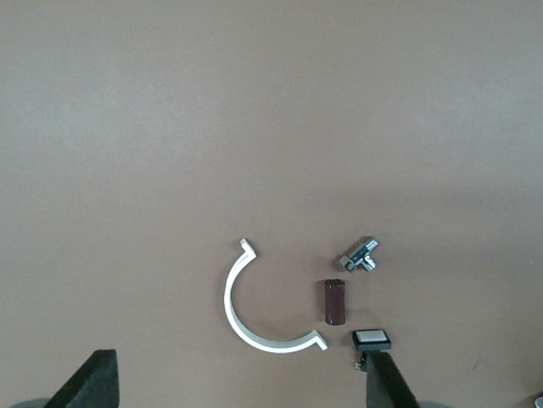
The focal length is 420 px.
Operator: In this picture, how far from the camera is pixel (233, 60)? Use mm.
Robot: The depth is 576 millimeters.
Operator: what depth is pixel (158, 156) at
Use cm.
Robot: Somewhere near 58.8 centimeters.
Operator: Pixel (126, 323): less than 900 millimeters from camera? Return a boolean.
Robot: True
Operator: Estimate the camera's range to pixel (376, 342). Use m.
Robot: I'd estimate 0.606 meters.
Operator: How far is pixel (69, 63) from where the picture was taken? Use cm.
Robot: It's about 56.7 centimeters away.
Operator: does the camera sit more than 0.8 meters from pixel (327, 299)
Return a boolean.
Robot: False
